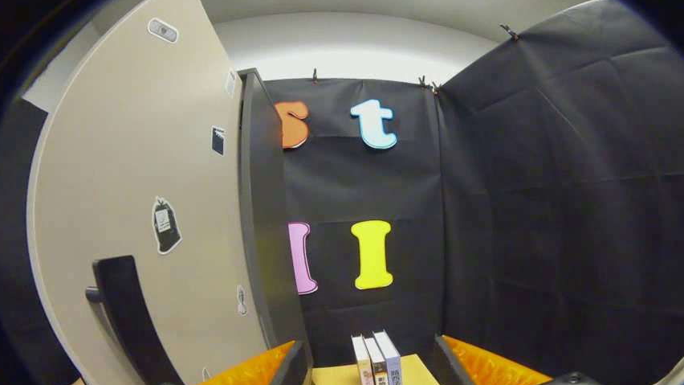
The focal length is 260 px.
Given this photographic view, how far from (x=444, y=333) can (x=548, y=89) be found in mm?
1172

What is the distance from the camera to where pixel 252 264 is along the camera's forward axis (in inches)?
15.25

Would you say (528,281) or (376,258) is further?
(376,258)

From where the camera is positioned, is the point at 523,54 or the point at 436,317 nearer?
the point at 523,54

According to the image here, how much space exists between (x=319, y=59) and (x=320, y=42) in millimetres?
165

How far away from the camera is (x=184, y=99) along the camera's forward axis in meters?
0.233

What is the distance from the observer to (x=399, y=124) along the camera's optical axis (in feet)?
3.646

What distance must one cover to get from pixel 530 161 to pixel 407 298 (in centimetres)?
77.3

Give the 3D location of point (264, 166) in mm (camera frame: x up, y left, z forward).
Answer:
(63, 159, 520)

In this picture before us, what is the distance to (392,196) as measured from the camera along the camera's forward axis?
3.439ft

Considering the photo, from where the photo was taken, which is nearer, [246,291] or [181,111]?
[181,111]

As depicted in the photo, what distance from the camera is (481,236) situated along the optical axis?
0.835 meters

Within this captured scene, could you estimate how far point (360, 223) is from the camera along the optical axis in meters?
1.012

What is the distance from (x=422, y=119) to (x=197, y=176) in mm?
1079

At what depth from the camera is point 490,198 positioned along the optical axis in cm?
80.8

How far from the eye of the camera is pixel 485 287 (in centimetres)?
78.0

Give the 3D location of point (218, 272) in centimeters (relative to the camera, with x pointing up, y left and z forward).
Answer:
(-10.6, 15.6, 28.6)

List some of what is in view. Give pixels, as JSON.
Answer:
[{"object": "open door", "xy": [146, 197]}]
